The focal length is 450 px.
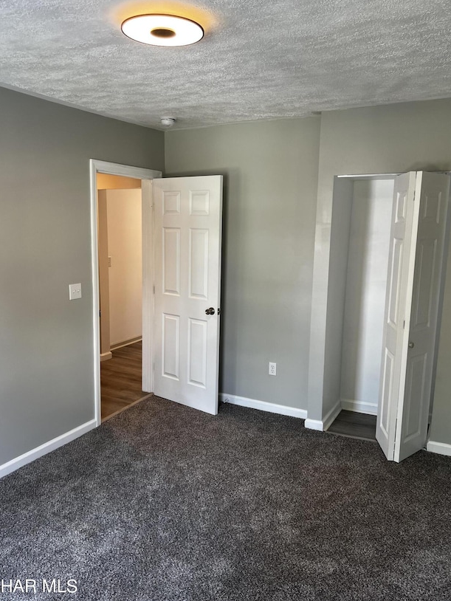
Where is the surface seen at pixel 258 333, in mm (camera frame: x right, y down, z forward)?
(296, 293, 4033)

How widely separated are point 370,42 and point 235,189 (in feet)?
6.82

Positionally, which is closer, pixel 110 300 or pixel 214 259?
pixel 214 259

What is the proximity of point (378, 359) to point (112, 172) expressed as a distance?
2.78 metres

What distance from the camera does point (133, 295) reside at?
20.8 ft

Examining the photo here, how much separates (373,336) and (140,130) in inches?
108

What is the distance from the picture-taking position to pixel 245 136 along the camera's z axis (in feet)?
12.6

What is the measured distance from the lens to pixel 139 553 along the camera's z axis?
2.30m

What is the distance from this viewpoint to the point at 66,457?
324 centimetres

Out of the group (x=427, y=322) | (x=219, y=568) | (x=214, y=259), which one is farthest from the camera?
(x=214, y=259)

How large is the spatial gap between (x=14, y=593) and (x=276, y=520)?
136 cm

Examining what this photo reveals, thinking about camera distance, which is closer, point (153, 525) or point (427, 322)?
point (153, 525)

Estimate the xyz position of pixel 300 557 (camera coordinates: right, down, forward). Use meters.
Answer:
(0.38, 1.30, 2.29)

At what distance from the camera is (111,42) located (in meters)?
2.01

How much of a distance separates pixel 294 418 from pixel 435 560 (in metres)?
1.75

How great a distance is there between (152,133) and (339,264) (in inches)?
80.9

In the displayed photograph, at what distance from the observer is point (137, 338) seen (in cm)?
647

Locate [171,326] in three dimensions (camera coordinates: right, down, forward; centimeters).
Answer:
(-50, 24, 418)

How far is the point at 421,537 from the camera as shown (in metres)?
2.44

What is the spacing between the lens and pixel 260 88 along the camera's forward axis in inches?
108

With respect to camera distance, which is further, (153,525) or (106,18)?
(153,525)

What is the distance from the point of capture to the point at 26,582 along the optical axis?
6.94ft

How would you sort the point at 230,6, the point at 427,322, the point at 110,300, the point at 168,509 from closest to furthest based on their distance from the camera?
the point at 230,6 < the point at 168,509 < the point at 427,322 < the point at 110,300
